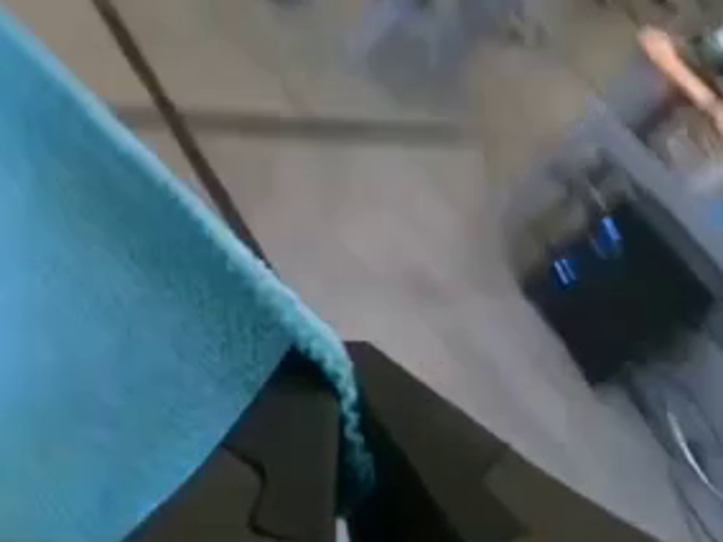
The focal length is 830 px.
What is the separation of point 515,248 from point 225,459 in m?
3.263

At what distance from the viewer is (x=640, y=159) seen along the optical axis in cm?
349.6

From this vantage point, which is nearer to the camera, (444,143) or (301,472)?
(301,472)

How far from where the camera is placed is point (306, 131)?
2.900 meters

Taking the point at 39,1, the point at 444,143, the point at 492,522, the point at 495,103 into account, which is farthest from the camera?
the point at 495,103

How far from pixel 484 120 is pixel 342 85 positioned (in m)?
0.887

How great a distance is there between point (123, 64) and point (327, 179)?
30.17 inches

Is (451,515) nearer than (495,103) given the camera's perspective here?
Yes

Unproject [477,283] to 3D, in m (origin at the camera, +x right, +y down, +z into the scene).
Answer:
(0.384, 0.042, 2.941)

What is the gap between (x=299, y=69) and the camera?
124.89 inches

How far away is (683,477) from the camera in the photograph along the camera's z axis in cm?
296.1

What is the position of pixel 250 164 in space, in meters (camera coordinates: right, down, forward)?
(-0.351, -0.335, 2.575)

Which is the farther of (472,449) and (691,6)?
(691,6)

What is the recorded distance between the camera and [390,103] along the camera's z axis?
135.60 inches

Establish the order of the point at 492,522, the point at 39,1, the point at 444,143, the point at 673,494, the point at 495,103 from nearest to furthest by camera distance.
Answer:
the point at 492,522 < the point at 39,1 < the point at 673,494 < the point at 444,143 < the point at 495,103

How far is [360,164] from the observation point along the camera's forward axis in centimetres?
298.5

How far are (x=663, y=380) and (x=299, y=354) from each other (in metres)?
3.375

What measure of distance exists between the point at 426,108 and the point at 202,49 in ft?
3.764

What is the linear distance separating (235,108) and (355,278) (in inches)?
28.25

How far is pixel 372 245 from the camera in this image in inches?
106.13

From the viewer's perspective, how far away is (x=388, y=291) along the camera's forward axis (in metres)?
2.598

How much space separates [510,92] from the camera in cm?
430.2

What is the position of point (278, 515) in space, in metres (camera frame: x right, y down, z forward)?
(-0.007, 0.019, 0.064)
